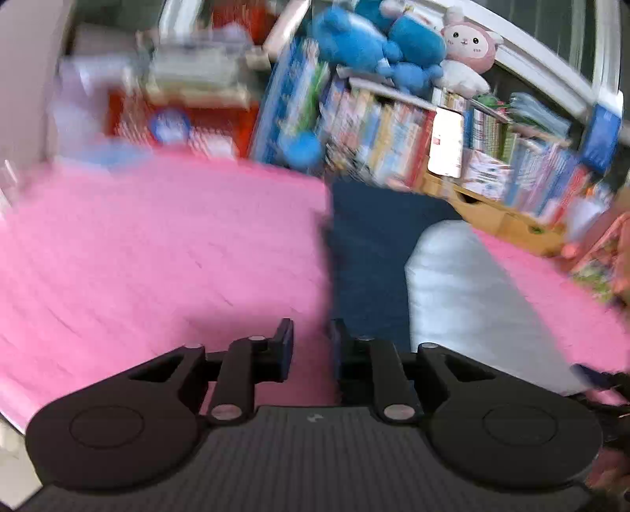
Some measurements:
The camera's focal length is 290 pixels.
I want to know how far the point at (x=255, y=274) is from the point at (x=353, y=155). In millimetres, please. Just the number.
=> 433
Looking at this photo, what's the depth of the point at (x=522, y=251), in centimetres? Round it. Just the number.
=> 62
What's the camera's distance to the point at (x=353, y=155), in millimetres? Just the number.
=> 604
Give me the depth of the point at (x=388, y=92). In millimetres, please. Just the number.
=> 525
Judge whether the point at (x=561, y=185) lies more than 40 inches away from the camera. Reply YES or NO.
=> NO
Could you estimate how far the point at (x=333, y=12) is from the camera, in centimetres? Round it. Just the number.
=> 41
